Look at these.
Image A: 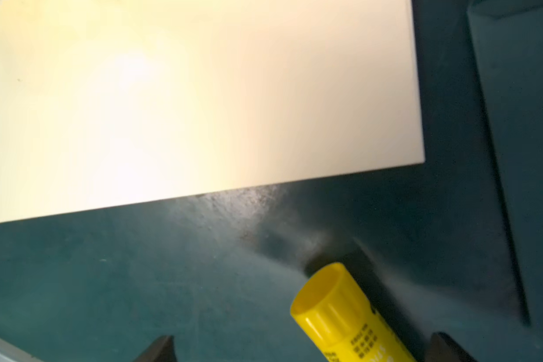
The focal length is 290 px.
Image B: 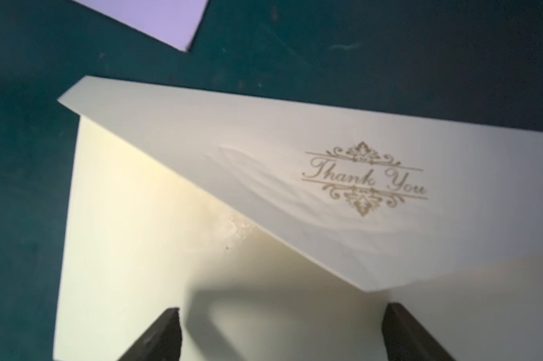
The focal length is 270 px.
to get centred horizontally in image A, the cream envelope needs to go right.
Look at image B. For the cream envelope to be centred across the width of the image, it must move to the left.
